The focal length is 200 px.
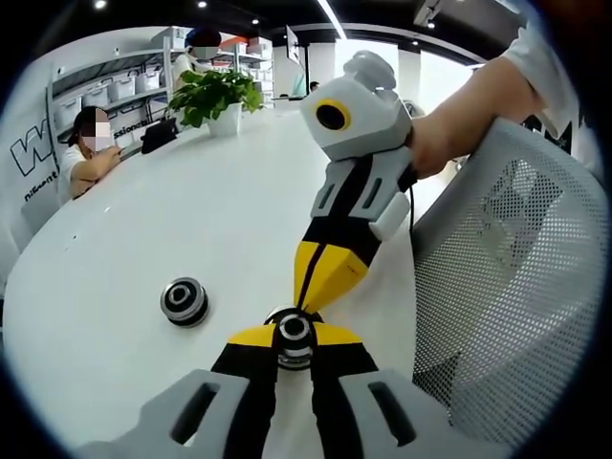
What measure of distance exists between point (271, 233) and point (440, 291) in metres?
0.191

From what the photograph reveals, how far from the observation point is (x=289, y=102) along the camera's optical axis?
69.18 inches

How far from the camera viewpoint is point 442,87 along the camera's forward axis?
121.35 inches

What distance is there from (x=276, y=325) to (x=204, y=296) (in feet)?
0.227

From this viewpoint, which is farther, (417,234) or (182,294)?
(417,234)

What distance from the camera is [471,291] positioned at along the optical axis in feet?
0.410

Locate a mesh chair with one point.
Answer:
(516, 288)

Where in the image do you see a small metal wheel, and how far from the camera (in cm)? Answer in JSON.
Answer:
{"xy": [294, 330], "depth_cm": 12.3}

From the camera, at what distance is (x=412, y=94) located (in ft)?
11.862

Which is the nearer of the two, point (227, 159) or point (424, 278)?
point (424, 278)

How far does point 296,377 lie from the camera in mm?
110

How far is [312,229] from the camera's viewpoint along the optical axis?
15.2 cm

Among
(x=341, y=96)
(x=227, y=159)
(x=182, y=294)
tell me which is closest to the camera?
(x=341, y=96)

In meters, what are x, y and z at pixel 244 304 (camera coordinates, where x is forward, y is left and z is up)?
(0.155, 0.048, -0.059)

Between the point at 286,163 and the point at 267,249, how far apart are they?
245mm

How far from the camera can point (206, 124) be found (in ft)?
3.533

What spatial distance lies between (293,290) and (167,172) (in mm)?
466

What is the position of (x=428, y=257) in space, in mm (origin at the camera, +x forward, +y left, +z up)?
(197, -144, -28)

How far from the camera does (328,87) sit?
0.113 m
